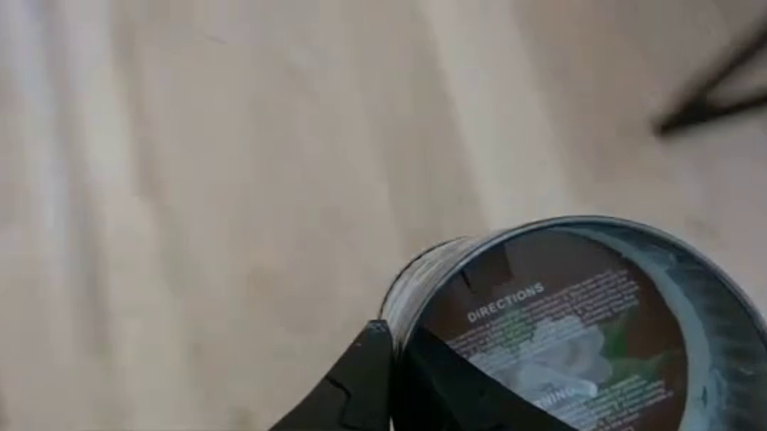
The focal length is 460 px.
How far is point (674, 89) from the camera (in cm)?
24.2
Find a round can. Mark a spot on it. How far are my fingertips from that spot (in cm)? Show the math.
Where the fingertips would meet: at (388, 339), depth ≈ 10.9 cm
Round can: at (584, 307), depth ≈ 10.8 cm
Forward = object depth - fingertip depth = 10.8 - 10.9 = -0.1 cm
Right of the fingertips ≈ 4.6 cm
Down from the fingertips ≈ -0.8 cm
Straight-line distance = √(forward² + right² + down²) = √((-0.1)² + 4.6² + (-0.8)²) = 4.7 cm
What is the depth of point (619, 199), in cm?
24.2
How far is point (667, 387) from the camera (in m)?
0.109
